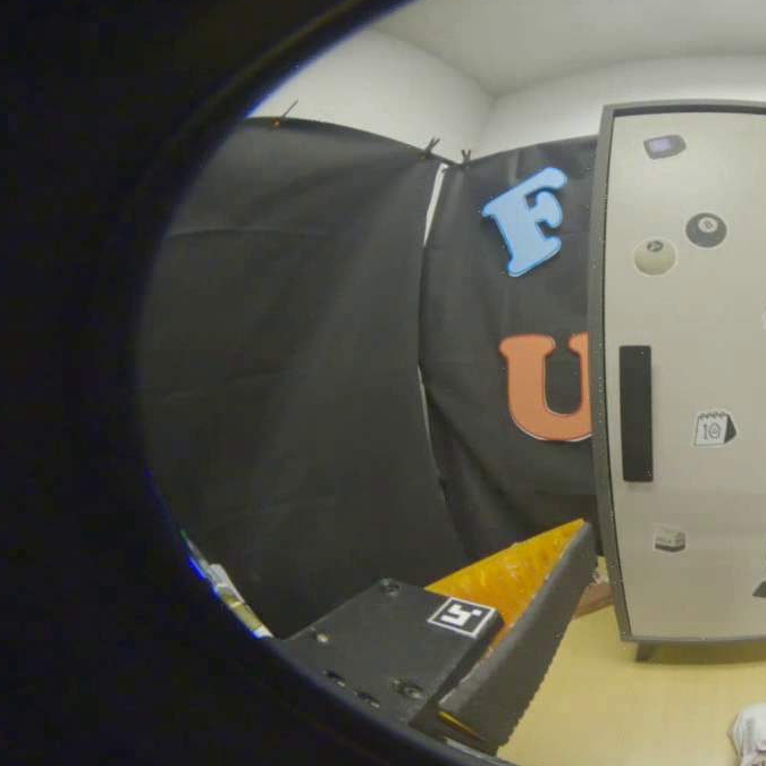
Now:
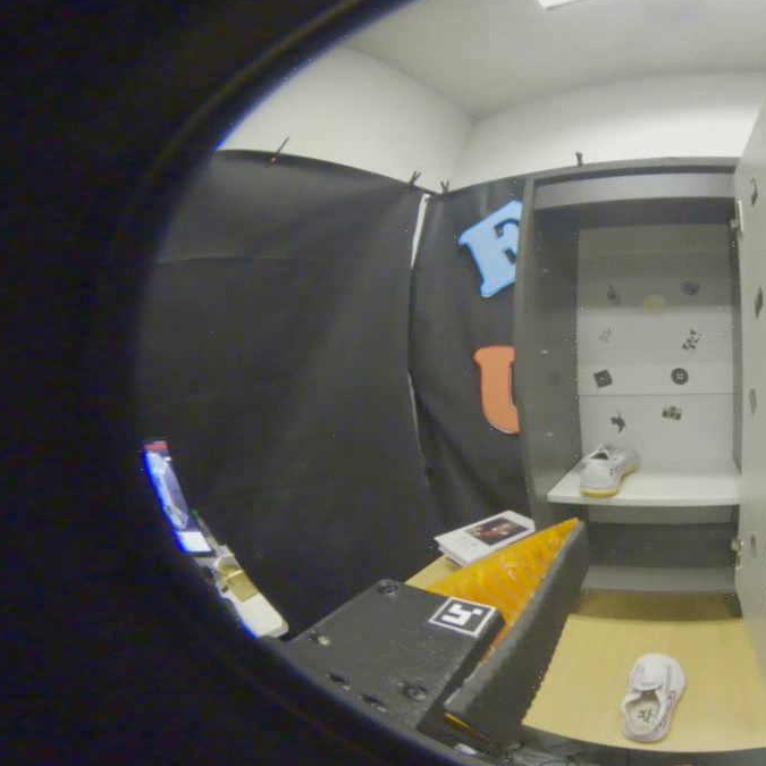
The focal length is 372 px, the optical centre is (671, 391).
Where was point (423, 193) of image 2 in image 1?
[441, 162]
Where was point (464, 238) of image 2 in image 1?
[489, 210]
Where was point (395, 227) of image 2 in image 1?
[407, 198]
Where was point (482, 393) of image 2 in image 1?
[509, 390]
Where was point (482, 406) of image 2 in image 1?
[509, 406]
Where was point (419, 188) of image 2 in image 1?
[436, 157]
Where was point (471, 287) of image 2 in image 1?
[496, 265]
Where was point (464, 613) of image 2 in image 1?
on the gripper
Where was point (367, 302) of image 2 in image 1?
[375, 284]
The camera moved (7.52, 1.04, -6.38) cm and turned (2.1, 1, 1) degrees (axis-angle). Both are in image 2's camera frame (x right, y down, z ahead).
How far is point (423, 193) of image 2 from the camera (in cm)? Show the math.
In image 1: (441, 162)
Lens distortion: too large to triangulate
Depth by eye ≈ 87.3 cm
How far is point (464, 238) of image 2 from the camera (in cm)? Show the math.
In image 1: (489, 210)
Lens distortion: too large to triangulate
Depth by eye ≈ 94.0 cm
